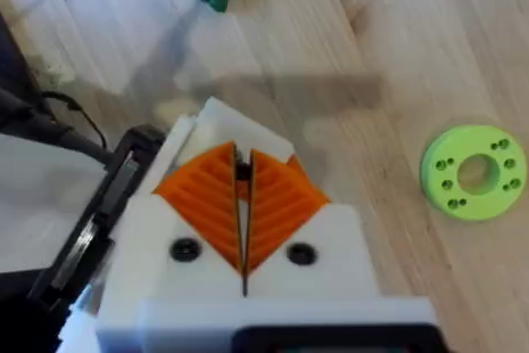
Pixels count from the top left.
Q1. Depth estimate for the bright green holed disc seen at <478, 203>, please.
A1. 0.378 meters

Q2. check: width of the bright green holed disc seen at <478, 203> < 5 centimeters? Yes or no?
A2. no

